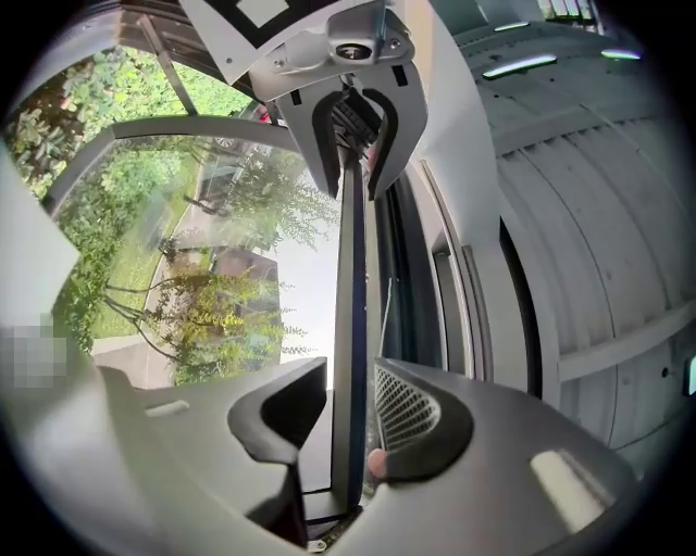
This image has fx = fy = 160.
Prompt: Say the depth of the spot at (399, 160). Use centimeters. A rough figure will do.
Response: Maybe 11 centimeters.

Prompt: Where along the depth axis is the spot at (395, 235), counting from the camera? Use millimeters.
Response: About 217 millimeters from the camera.

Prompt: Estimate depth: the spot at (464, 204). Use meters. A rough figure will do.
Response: That's 0.51 meters.

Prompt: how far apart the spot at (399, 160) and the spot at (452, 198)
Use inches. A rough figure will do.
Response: About 21 inches.

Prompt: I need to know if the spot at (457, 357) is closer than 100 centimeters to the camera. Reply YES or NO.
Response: YES

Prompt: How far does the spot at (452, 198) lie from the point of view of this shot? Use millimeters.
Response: Somewhere near 487 millimeters.

